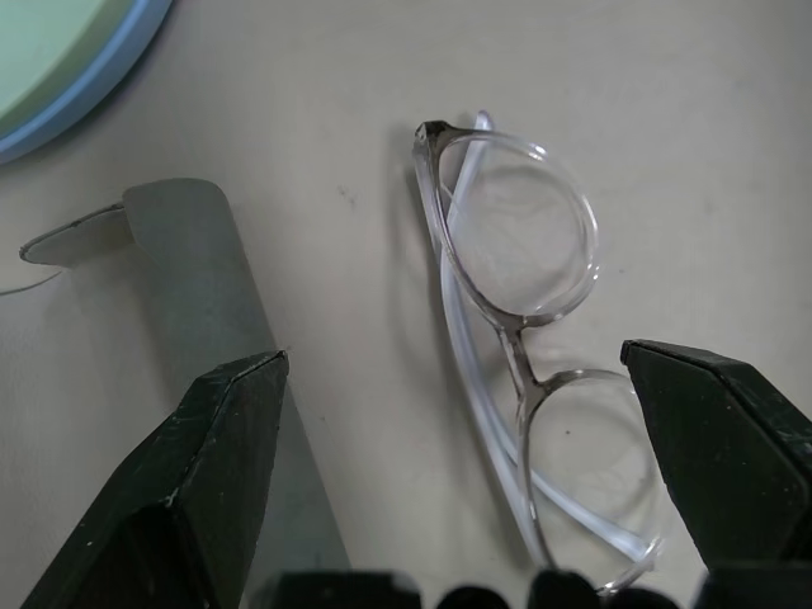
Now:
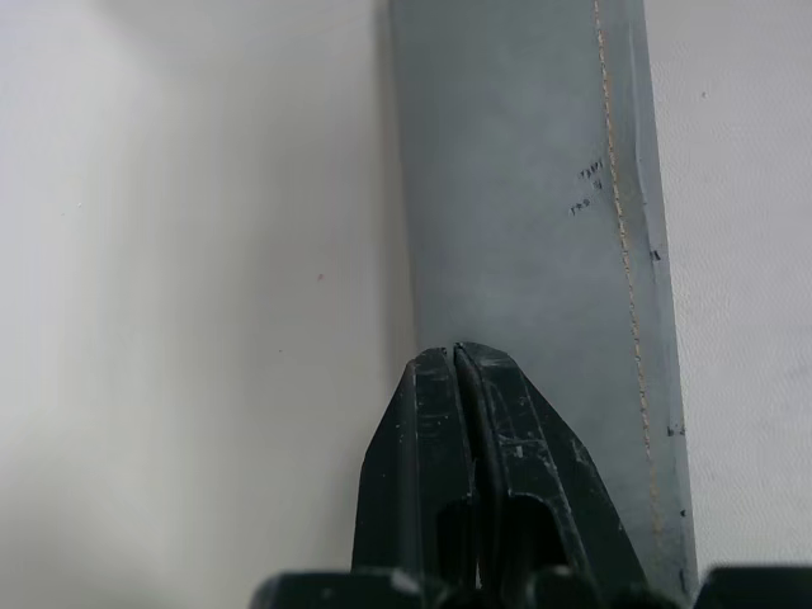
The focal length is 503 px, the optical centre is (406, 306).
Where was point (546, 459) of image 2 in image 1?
on the gripper
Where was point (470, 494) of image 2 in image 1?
on the gripper
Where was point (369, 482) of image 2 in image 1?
on the gripper
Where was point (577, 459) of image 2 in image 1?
on the gripper
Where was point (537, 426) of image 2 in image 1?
on the gripper
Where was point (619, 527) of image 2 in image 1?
on the gripper
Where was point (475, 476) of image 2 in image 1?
on the gripper
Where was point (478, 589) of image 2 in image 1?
on the gripper
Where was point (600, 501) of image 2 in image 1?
on the gripper
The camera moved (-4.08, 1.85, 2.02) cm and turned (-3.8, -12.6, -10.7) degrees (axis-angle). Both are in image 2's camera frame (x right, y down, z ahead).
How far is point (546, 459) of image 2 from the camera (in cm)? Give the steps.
Same point in image 1: it moves with the camera, so can't triangulate
Estimated depth ≈ 6.4 cm
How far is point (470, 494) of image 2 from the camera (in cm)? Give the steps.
Same point in image 1: it moves with the camera, so can't triangulate
Estimated depth ≈ 6.0 cm
